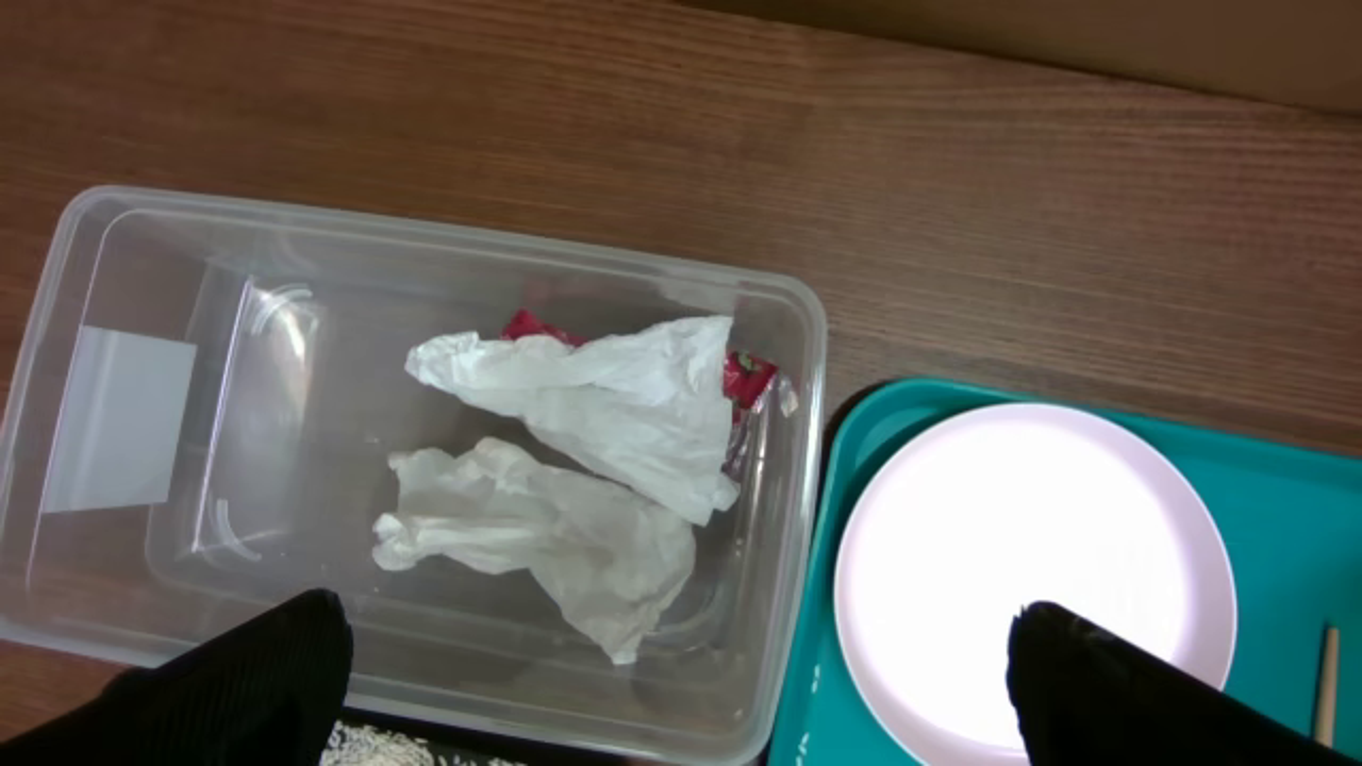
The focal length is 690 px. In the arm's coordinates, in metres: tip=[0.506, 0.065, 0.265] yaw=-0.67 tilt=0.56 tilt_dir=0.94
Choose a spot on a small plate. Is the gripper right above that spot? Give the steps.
Small plate: at (1022, 575)
Spot straight below the gripper: (694, 510)
Error right in the picture ≈ 0.164 m
Error up in the picture ≈ -0.032 m
Picture right, in the arm's axes = (cos(yaw), sin(yaw)) = (cos(-0.67), sin(-0.67)) = (0.784, -0.621)
Picture up, in the arm's axes = (-sin(yaw), cos(yaw)) = (0.621, 0.784)
Move = error right × picture right + error up × picture up = 0.164 × (0.784, -0.621) + (-0.032) × (0.621, 0.784) = (0.109, -0.127) m
Goal = tip + move = (0.506, 0.065) + (0.109, -0.127) = (0.615, -0.062) m
Distance to move = √(0.109² + (-0.127)²) = 0.167 m
Lined up (within 0.02 m)? 0.167 ≥ 0.02, so no
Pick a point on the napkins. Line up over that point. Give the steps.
Napkins: at (618, 405)
Spot straight below the gripper: (694, 510)
Error right in the picture ≈ -0.036 m
Error up in the picture ≈ 0.048 m
Picture right, in the arm's axes = (cos(yaw), sin(yaw)) = (cos(-0.67), sin(-0.67)) = (0.784, -0.621)
Picture up, in the arm's axes = (-sin(yaw), cos(yaw)) = (0.621, 0.784)
Move = error right × picture right + error up × picture up = -0.036 × (0.784, -0.621) + 0.048 × (0.621, 0.784) = (0.002, 0.060) m
Goal = tip + move = (0.506, 0.065) + (0.002, 0.060) = (0.508, 0.125) m
Distance to move = √(0.002² + 0.060²) = 0.060 m
Lined up to begin with (within 0.02 m)? 0.060 ≥ 0.02, so no
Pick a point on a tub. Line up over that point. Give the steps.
Tub: at (128, 254)
Spot straight below the gripper: (694, 510)
Error right in the picture ≈ -0.257 m
Error up in the picture ≈ 0.114 m
Picture right, in the arm's axes = (cos(yaw), sin(yaw)) = (cos(-0.67), sin(-0.67)) = (0.784, -0.621)
Picture up, in the arm's axes = (-sin(yaw), cos(yaw)) = (0.621, 0.784)
Move = error right × picture right + error up × picture up = -0.257 × (0.784, -0.621) + 0.114 × (0.621, 0.784) = (-0.131, 0.249) m
Goal = tip + move = (0.506, 0.065) + (-0.131, 0.249) = (0.375, 0.314) m
Distance to move = √((-0.131)² + 0.249²) = 0.281 m
Lined up to begin with (within 0.02 m)? 0.281 ≥ 0.02, so no
